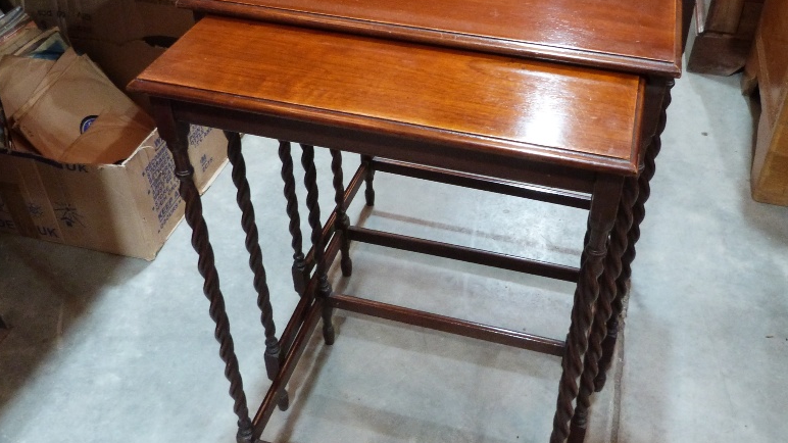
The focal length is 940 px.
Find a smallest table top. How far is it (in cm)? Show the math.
Pixel: (400, 99)
Opposite edges: (151, 66), (637, 128)
Apparent span = √((637 − 151)² + (128 − 66)²) = 490 px
Physical span ≈ 40.5 cm
Depth = focal length × physical span ÷ apparent span = 940 × 40.5 ÷ 490 = 77.7 cm
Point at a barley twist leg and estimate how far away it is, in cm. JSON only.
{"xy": [214, 295], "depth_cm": 92.1}
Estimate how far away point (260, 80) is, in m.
0.786
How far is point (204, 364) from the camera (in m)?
1.209
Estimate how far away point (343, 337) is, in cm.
125.9
